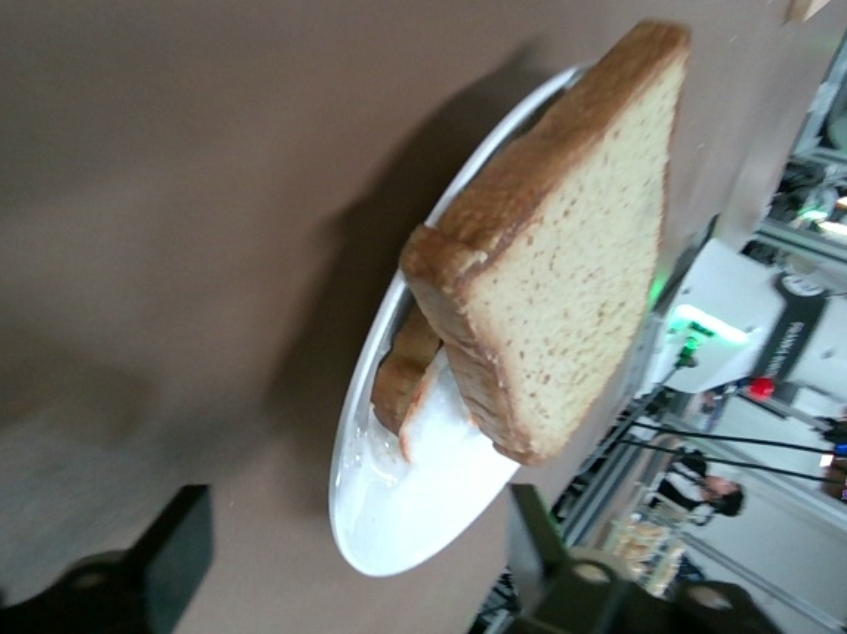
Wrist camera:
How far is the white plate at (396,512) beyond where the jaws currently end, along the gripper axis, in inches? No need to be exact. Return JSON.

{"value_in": 3}

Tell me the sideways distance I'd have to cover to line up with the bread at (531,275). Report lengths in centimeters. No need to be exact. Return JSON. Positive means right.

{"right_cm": 5}

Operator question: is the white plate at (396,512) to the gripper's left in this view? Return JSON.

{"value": false}

